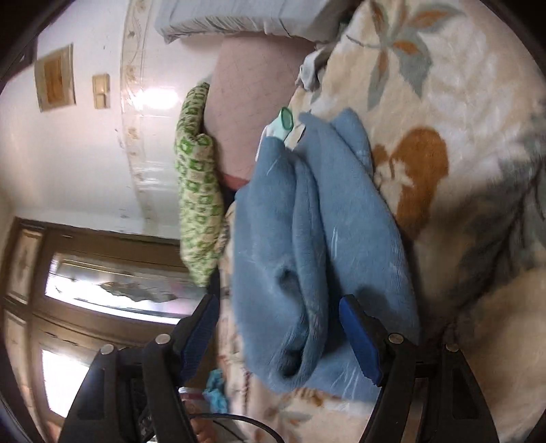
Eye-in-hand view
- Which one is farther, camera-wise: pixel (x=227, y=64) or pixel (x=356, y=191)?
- Pixel (x=227, y=64)
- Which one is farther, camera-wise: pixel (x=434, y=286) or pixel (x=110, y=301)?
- Pixel (x=110, y=301)
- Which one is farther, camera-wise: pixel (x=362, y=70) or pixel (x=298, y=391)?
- Pixel (x=298, y=391)
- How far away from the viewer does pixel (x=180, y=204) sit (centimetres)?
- 66.5 centimetres
